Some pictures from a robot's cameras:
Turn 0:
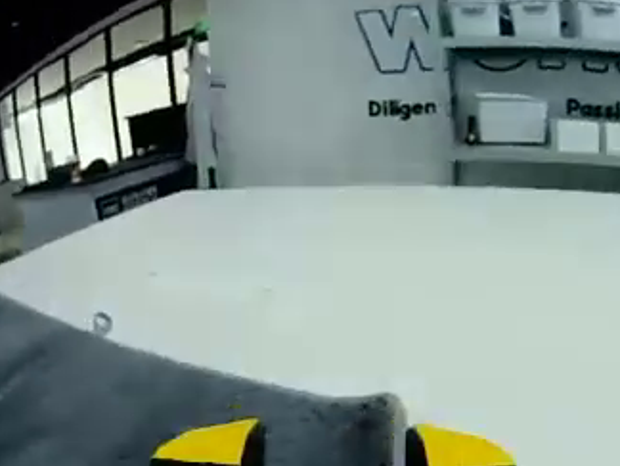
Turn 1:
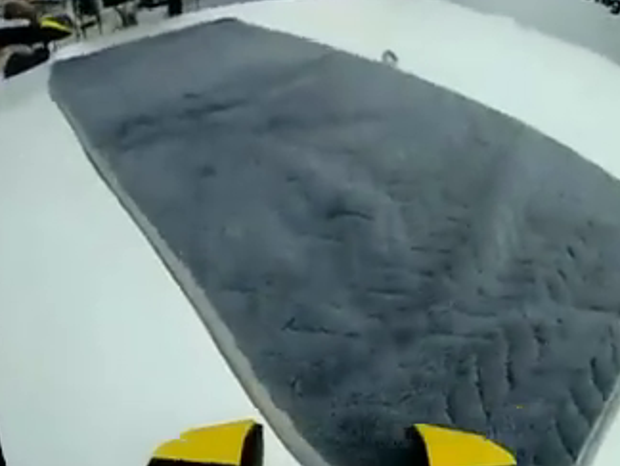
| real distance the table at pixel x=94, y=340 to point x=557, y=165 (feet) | 1.1 |
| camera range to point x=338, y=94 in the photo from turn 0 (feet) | 7.4 |
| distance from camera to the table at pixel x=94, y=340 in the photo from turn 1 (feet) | 0.6 |
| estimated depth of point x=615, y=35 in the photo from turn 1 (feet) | 5.7 |
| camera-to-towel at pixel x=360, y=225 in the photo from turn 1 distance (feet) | 0.7 |
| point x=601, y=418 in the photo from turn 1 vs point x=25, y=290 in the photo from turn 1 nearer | point x=601, y=418 in the photo from turn 1 |
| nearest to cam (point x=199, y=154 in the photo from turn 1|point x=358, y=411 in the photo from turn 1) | point x=358, y=411 in the photo from turn 1 |
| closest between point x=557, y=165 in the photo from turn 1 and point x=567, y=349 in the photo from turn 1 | point x=567, y=349 in the photo from turn 1 |
